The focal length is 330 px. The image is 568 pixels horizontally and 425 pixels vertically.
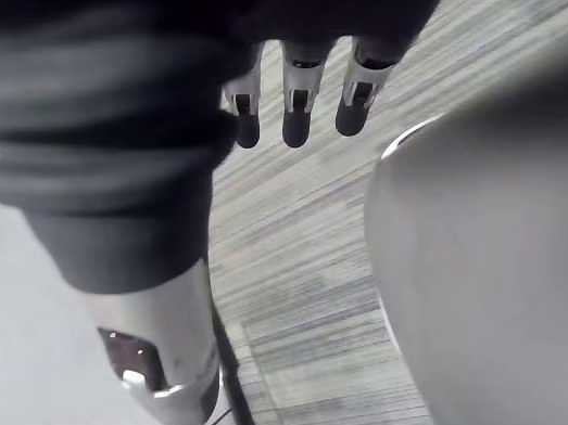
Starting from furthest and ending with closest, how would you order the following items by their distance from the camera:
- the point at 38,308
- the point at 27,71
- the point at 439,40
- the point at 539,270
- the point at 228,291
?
the point at 228,291 → the point at 439,40 → the point at 38,308 → the point at 539,270 → the point at 27,71

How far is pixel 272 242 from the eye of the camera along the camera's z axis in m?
0.73

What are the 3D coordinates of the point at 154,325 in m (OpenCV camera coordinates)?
(-0.025, 0.022, 0.062)

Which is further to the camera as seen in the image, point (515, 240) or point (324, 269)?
point (324, 269)

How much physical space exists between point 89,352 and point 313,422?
1.584 ft

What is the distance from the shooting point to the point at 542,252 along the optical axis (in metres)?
0.16

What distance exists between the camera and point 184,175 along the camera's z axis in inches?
1.83

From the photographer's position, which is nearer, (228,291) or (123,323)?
(123,323)

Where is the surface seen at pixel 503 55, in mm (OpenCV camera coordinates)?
(343, -247, 553)

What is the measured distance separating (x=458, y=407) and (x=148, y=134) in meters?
0.14

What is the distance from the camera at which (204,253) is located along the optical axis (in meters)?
0.06

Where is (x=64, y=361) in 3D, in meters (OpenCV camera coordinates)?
(-0.341, 0.233, 0.475)

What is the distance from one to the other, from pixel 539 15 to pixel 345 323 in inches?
23.59

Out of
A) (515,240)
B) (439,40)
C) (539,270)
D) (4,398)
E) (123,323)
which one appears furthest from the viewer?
(439,40)

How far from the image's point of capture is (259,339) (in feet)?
2.48

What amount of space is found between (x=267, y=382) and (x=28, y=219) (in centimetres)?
80.2

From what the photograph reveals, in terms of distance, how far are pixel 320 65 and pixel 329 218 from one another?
1.746 ft

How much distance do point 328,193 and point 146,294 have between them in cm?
63.3

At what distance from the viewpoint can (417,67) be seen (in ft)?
1.98

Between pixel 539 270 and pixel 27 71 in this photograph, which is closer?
pixel 27 71

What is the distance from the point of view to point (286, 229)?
28.30 inches

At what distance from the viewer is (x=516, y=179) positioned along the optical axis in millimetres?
175

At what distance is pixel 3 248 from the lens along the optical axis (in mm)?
471
